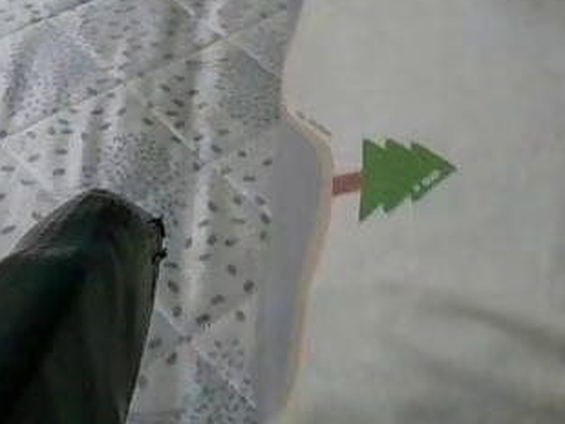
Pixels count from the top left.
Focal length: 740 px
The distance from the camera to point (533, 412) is 11.6 in.
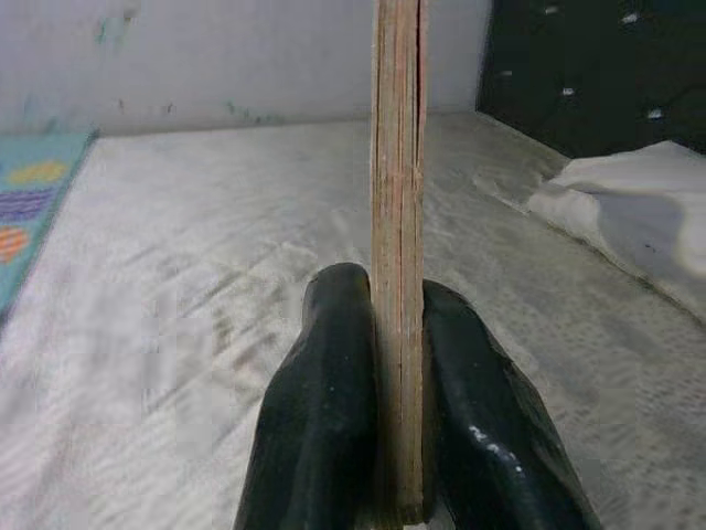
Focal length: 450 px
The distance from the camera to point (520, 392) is 2.5 in.
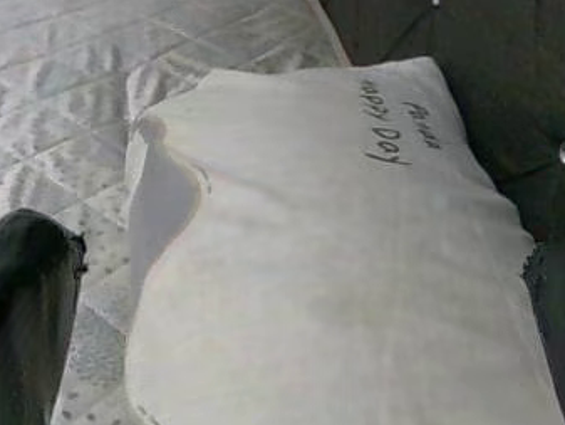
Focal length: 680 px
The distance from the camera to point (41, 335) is 3.3 in.
